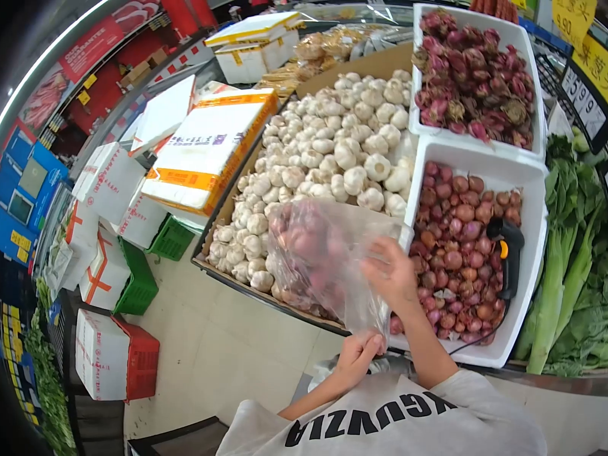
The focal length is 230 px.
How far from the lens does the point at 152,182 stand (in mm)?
789

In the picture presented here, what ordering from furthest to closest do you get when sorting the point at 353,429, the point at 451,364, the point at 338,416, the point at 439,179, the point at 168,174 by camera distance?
the point at 168,174 > the point at 439,179 > the point at 451,364 > the point at 338,416 > the point at 353,429

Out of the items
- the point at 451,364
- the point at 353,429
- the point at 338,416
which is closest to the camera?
the point at 353,429

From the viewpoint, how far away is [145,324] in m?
1.76

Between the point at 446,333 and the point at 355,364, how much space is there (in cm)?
24.7

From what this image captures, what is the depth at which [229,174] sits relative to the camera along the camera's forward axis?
0.74 metres

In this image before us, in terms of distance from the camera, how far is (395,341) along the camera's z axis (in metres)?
0.39

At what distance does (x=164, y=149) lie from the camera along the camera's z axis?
86.0cm

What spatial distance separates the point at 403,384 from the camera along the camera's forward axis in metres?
0.27

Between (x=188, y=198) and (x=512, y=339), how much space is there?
0.90 m

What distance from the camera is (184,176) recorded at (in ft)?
2.39

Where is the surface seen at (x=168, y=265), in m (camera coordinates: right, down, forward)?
(-1.235, 0.323, 1.845)

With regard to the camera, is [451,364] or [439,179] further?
[439,179]

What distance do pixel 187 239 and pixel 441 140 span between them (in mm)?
1922

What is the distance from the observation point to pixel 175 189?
2.344ft

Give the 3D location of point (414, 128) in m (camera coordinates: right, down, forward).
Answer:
(0.206, -0.192, 0.383)

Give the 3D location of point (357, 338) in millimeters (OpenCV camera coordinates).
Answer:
(70, 150, 288)

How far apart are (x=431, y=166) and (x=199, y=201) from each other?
0.64 m

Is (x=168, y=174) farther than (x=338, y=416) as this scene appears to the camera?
Yes

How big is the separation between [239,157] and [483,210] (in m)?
0.72

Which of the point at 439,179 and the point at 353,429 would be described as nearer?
the point at 353,429

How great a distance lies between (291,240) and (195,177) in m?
0.47

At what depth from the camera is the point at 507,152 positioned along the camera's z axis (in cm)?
29.2
